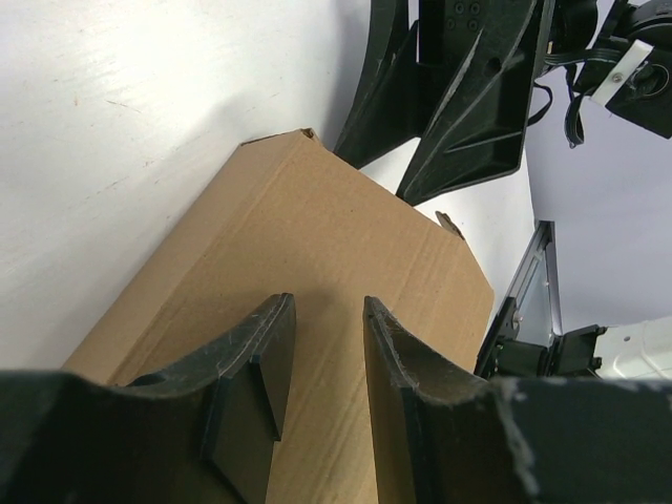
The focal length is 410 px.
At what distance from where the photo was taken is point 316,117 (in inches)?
10.44

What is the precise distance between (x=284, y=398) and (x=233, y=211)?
2.85 inches

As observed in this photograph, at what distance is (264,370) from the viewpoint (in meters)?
0.091

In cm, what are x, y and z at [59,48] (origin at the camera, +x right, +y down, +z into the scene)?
(-10.7, -7.9, 15.4)

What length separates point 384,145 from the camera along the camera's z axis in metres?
0.272

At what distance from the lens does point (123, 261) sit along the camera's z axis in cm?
17.8

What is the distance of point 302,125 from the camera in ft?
0.841

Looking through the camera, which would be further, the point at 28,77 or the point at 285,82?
the point at 285,82

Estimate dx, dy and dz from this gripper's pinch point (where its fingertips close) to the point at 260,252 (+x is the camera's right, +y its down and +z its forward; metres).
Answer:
(-0.025, -0.018, 0.005)

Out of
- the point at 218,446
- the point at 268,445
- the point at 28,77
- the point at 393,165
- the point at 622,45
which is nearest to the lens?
the point at 218,446

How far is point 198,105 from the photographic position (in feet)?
0.659

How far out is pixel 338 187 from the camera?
17.7 centimetres

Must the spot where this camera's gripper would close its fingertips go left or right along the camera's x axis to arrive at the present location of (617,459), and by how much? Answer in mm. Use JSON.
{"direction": "right", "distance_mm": 25}

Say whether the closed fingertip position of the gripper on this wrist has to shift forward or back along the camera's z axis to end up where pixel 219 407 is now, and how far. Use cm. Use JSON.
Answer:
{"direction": "back", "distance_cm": 8.6}

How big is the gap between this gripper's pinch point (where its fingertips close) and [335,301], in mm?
15

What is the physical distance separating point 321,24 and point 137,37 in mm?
128

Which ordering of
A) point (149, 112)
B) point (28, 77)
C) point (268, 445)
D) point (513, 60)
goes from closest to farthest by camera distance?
point (268, 445), point (28, 77), point (149, 112), point (513, 60)

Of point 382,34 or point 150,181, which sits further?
point 382,34

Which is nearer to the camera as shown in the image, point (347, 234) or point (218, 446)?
point (218, 446)

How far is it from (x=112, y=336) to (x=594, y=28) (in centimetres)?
32.9

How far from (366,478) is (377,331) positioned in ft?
0.251

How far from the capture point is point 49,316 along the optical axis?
6.19 inches

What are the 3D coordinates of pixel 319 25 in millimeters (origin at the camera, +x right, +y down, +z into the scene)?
(-13, -148, 261)

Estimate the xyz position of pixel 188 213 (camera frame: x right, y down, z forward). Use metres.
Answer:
(-0.073, -0.020, 0.197)

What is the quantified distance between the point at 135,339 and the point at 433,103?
0.754ft

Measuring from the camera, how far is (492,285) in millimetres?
548

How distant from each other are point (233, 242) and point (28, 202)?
77mm
